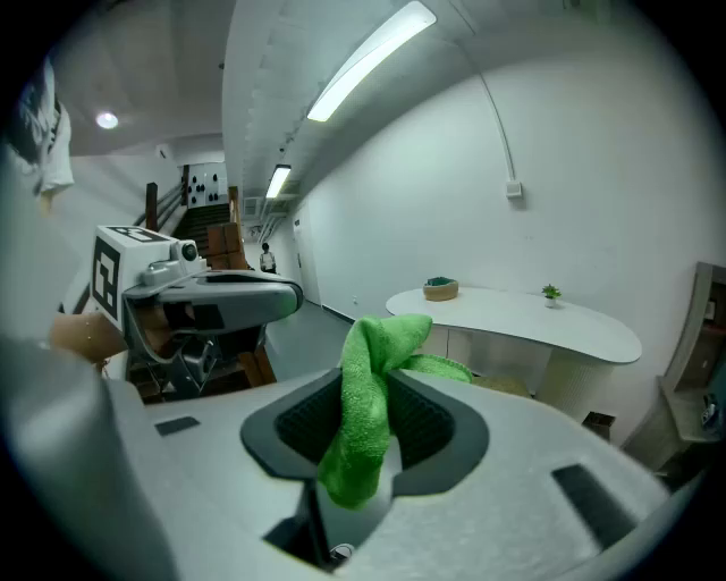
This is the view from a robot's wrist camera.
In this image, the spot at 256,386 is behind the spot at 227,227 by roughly 0.21 m.
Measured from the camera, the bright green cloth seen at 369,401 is 0.09 m away.
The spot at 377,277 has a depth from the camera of 1.79 m.
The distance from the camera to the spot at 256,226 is 4.19 m.
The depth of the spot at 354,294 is 2.22 m.
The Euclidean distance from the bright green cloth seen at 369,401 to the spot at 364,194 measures 1.89 m.
